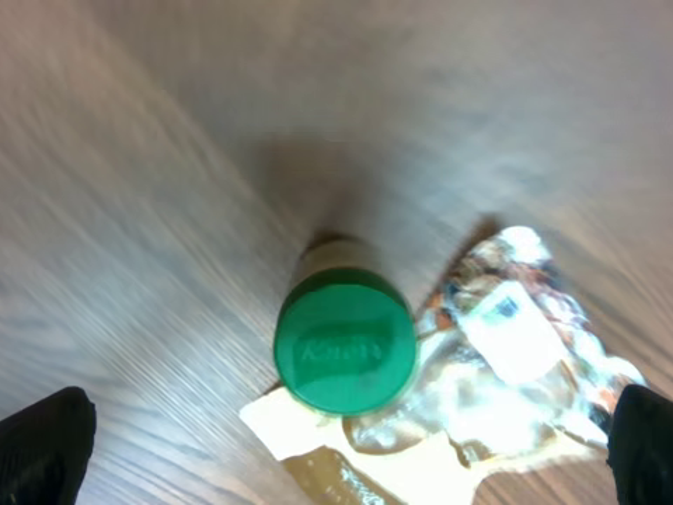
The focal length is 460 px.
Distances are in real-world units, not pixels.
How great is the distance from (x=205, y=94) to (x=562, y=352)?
247 mm

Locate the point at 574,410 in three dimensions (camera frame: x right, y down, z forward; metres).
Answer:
(0.138, 0.092, 0.261)

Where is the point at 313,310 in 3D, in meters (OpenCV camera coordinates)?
(-0.010, 0.025, 0.198)

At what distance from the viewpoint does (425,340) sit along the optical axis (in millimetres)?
279

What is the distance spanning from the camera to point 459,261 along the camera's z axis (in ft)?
0.92

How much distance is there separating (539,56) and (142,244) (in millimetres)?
255

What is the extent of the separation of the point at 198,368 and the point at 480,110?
23.7cm

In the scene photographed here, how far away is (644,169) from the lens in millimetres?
265

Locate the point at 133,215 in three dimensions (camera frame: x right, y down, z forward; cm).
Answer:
(-12.2, -2.2, 27.5)

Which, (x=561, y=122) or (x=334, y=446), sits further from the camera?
(x=334, y=446)

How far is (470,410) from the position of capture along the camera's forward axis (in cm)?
27.9

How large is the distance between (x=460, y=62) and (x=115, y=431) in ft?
1.06

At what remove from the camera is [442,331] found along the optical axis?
269 millimetres

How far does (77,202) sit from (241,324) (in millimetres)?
123

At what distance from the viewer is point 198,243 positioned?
27.9 cm

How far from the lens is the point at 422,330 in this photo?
0.934 ft

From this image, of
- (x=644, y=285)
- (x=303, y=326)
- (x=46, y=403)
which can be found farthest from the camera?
(x=644, y=285)

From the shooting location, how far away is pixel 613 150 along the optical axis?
0.860ft

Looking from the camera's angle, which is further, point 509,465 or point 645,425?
point 509,465

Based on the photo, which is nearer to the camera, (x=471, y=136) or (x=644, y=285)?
(x=471, y=136)

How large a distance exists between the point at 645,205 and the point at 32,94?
364 mm

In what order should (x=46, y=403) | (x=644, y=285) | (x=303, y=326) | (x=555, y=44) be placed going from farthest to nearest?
1. (x=644, y=285)
2. (x=555, y=44)
3. (x=303, y=326)
4. (x=46, y=403)

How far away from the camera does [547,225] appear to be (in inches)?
10.75
